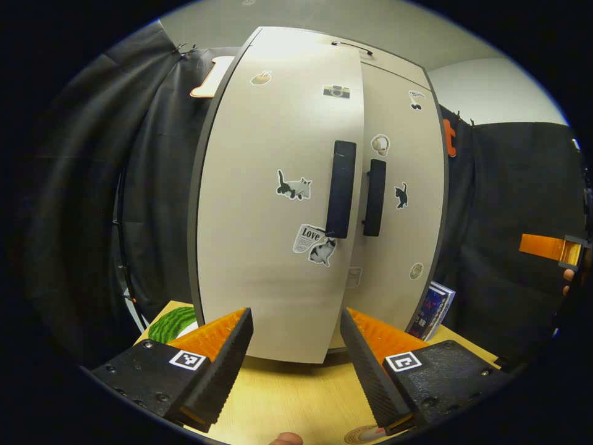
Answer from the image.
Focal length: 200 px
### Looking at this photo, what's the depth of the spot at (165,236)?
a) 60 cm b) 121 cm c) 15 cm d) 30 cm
a

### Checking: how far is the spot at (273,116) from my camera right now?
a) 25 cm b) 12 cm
a

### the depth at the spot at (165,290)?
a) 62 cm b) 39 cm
a

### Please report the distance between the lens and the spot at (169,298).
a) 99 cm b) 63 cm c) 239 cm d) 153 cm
b

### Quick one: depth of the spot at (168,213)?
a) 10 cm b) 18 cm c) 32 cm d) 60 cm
d

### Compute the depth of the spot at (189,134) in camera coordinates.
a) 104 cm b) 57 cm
b

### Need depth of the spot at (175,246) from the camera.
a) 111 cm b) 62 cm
b

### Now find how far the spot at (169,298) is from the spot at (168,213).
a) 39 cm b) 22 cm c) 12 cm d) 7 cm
a

